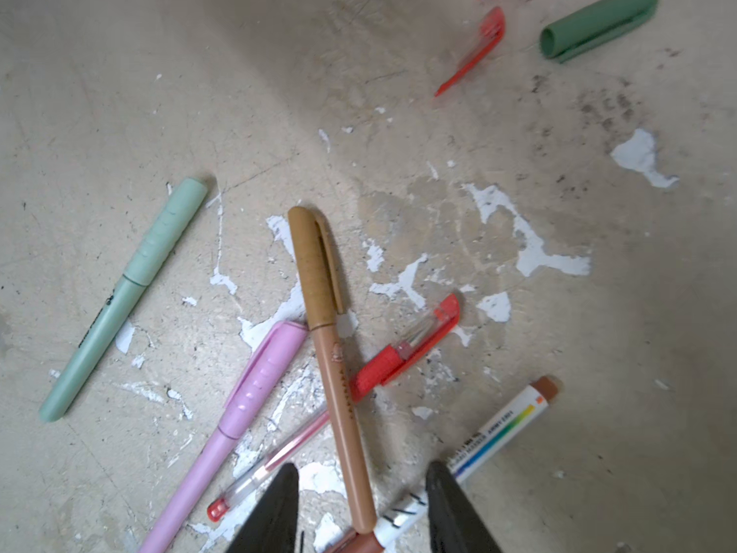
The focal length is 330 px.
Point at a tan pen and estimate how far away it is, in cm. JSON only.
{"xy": [331, 358], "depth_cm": 14.7}
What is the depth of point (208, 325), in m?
0.172
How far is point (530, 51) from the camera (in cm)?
17.1
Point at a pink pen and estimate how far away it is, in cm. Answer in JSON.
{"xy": [220, 435], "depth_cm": 15.3}
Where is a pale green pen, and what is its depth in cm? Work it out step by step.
Location: (128, 297)
Edges: (44, 420), (199, 180)
Size in pixels = √((199 − 44)² + (420 − 180)²) = 286 px
True size ≈ 13.7 cm
Depth = focal length × true size ÷ size in pixels = 330 × 13.7 ÷ 286 = 15.8 cm
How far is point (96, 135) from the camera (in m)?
0.189
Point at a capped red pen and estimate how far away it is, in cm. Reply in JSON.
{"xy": [400, 353], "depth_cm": 15.2}
